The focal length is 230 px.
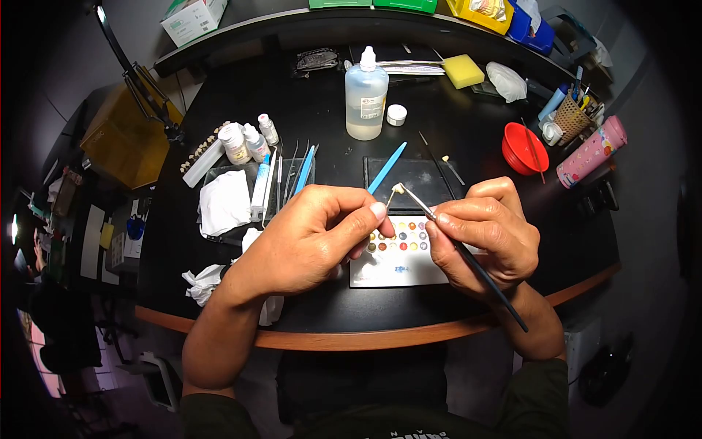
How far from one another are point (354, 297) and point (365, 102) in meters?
0.257

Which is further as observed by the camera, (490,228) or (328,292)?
(328,292)

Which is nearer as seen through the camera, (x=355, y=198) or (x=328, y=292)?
(x=355, y=198)

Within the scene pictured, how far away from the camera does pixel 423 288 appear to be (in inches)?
10.67

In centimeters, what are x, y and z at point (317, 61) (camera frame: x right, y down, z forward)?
(-7.3, -35.0, 37.6)

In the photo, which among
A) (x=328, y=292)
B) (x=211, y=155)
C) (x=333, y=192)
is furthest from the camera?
(x=211, y=155)

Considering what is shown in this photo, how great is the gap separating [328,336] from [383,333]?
68 millimetres

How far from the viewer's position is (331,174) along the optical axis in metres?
0.328

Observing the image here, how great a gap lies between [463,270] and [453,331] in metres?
0.140

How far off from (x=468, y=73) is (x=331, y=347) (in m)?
0.590

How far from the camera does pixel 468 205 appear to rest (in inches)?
6.07

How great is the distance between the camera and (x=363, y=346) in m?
0.251

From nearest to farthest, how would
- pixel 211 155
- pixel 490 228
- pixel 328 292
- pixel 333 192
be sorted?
pixel 490 228 < pixel 333 192 < pixel 328 292 < pixel 211 155

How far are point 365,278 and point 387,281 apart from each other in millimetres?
28

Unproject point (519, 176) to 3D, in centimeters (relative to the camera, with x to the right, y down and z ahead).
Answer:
(32.0, -9.7, 33.1)

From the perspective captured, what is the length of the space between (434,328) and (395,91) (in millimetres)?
436

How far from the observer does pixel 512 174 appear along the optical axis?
33.2 centimetres

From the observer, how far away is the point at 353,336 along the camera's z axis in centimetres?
25.6

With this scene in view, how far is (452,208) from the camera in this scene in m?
0.161

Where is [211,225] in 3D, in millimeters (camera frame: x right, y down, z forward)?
(-210, -3, 291)

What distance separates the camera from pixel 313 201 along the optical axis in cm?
16.3

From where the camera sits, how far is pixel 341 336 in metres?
0.256
